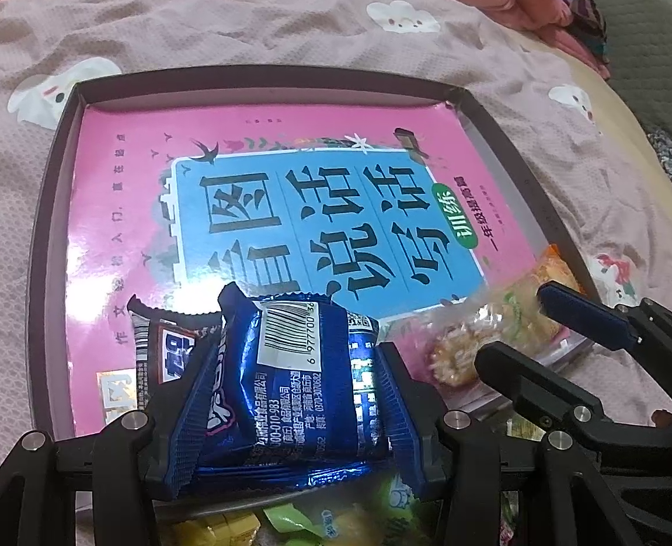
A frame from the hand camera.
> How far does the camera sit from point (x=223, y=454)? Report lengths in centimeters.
8.6 centimetres.
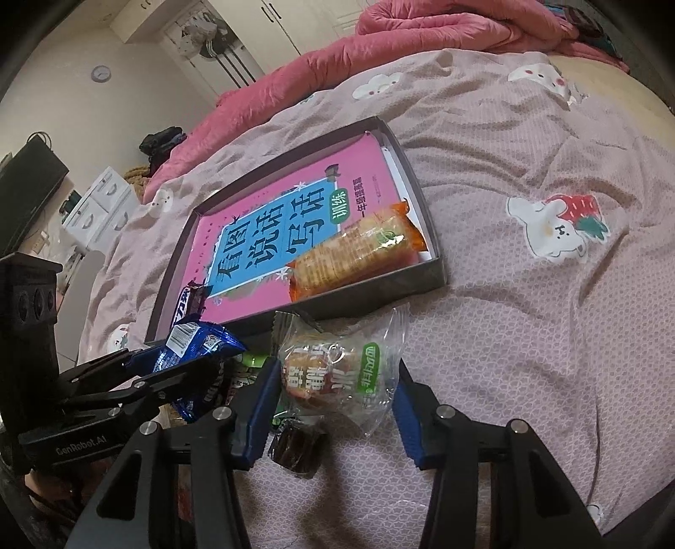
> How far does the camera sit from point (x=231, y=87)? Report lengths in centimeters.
223.3 centimetres.
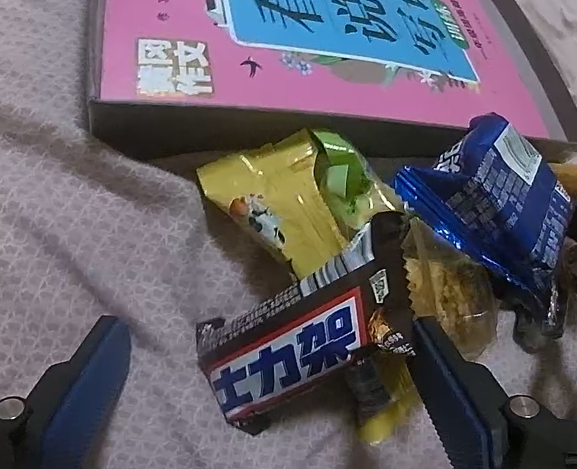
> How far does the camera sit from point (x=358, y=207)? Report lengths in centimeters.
14.1 centimetres.
